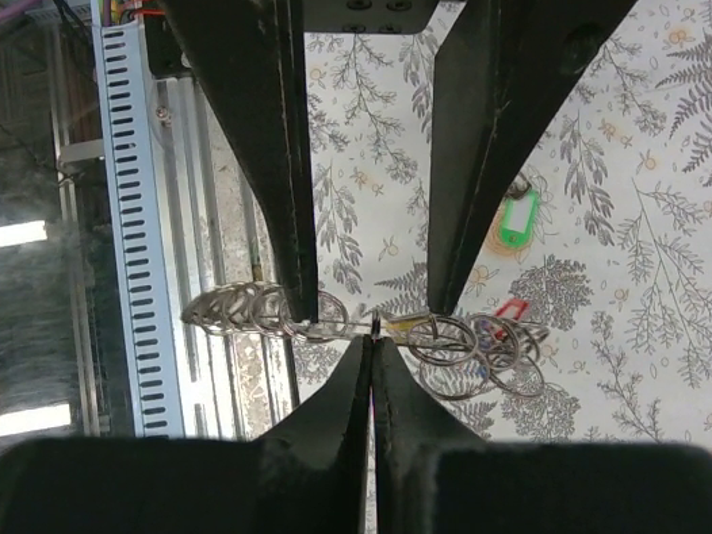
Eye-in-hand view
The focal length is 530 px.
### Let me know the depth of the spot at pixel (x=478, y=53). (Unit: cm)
about 10.2 centimetres

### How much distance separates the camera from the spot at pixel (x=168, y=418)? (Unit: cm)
about 42.4 centimetres

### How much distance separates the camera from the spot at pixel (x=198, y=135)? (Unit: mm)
about 444 millimetres

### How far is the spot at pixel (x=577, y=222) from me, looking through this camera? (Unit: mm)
about 411 millimetres

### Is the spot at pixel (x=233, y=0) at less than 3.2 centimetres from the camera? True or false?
false

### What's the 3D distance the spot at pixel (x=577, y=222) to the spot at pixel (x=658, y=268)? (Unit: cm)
about 7.2 centimetres

